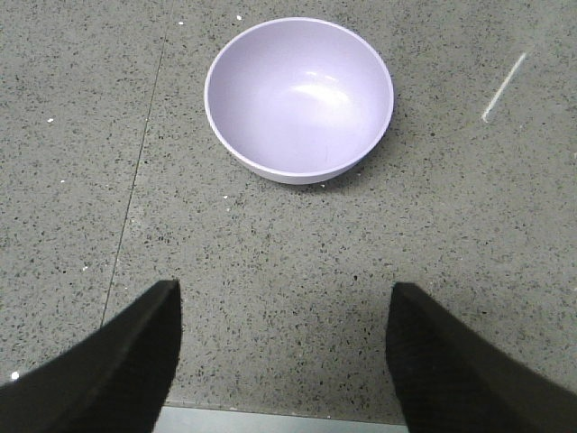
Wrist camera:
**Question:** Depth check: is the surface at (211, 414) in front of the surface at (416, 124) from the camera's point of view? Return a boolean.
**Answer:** True

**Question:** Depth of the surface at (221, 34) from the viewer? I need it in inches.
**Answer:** 16.0 inches

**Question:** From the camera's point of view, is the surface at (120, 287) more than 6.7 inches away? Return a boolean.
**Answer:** True

